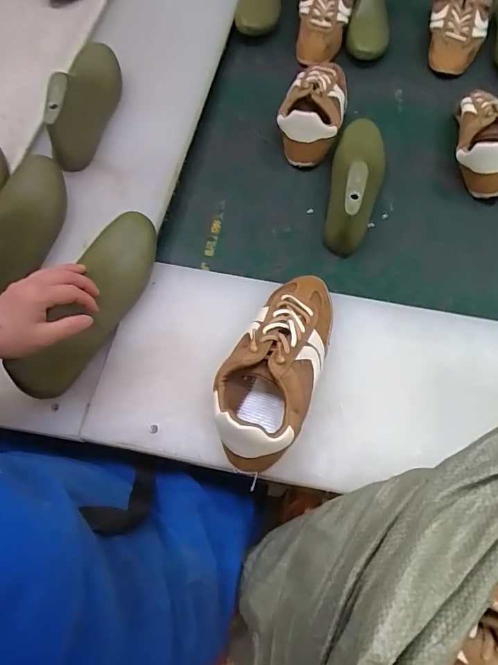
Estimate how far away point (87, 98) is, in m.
0.604
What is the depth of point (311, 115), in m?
0.690
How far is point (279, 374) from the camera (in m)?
0.448
